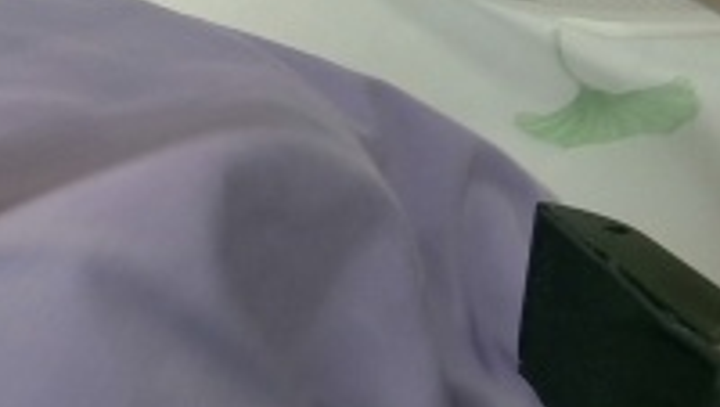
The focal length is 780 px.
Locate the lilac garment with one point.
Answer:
(145,325)

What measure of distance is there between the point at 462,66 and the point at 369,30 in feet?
0.116

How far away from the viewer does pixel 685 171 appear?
0.244 m

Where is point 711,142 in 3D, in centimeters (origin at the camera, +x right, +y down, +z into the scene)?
(10.3, -1.8, 25.5)

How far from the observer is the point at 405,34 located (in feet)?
0.917

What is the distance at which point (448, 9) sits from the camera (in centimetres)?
29.3

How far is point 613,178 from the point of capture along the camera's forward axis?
23.9 centimetres

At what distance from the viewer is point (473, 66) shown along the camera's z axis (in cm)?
27.0

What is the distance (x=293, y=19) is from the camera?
0.278 meters

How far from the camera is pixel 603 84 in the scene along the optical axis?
0.270 metres

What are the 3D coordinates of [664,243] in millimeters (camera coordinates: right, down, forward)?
(79, 11, 223)

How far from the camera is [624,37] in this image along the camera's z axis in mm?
290
